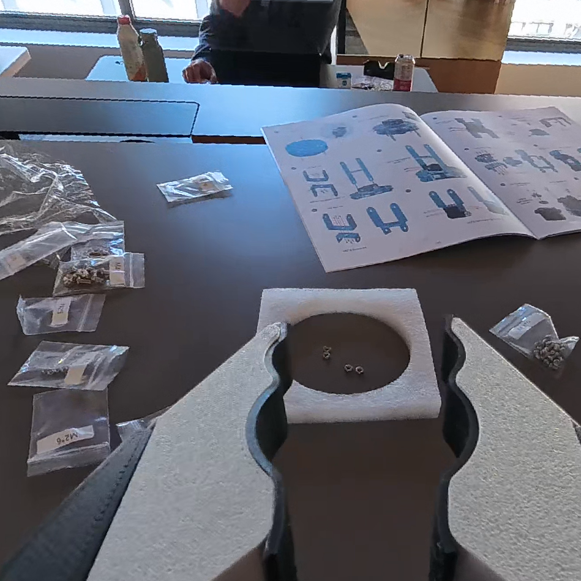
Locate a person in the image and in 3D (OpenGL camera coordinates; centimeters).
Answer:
(272, 36), at (-3.2, 91.8, -205.6)

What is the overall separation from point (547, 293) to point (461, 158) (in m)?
0.23

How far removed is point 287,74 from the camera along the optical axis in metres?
1.65

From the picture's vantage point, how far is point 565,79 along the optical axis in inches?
129.99

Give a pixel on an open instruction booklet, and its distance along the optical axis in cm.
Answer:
(469, 176), 52.2 cm

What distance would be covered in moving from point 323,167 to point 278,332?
0.45 metres

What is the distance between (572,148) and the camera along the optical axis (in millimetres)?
592

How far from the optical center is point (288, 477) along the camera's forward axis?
0.884 feet

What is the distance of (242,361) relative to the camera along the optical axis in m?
0.12

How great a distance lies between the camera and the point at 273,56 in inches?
63.14

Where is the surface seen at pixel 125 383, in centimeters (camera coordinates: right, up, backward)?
(-10.2, -6.3, -33.3)

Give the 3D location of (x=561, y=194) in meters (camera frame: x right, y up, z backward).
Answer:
(0.292, 0.100, -0.505)

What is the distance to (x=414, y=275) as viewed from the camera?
1.339ft

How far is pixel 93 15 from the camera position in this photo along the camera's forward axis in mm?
3534

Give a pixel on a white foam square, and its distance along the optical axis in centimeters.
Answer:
(354, 303), 36.8 centimeters
